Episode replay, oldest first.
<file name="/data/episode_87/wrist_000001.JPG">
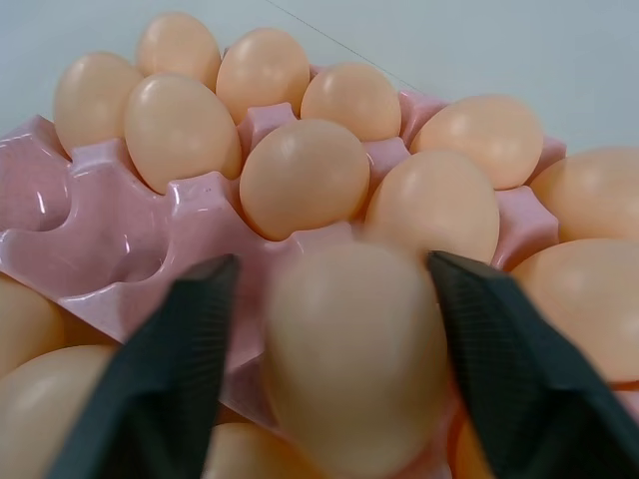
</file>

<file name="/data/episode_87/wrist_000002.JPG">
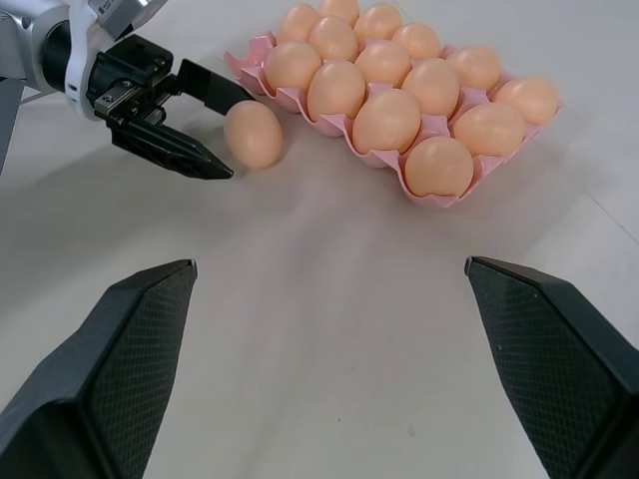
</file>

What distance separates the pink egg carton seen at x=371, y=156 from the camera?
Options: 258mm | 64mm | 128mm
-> 258mm
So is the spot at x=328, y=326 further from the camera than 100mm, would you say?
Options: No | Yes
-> Yes
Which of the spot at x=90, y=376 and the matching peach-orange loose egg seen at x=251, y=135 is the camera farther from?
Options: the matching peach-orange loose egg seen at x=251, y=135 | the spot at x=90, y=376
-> the matching peach-orange loose egg seen at x=251, y=135
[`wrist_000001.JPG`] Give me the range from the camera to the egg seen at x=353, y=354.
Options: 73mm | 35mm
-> 73mm
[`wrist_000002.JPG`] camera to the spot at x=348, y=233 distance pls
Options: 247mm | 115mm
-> 247mm
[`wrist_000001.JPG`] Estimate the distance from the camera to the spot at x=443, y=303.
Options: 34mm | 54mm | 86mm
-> 86mm
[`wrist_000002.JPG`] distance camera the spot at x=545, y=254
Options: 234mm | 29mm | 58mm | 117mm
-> 234mm
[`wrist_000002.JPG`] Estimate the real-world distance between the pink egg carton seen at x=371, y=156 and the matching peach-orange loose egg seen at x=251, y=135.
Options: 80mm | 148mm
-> 80mm
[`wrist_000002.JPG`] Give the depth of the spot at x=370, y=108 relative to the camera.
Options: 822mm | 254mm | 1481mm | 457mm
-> 254mm
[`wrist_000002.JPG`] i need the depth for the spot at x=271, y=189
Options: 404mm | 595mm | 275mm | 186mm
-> 275mm
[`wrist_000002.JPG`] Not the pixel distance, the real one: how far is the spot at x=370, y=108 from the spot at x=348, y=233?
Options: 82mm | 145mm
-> 82mm
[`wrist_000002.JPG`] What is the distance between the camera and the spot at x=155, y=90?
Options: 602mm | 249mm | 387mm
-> 249mm
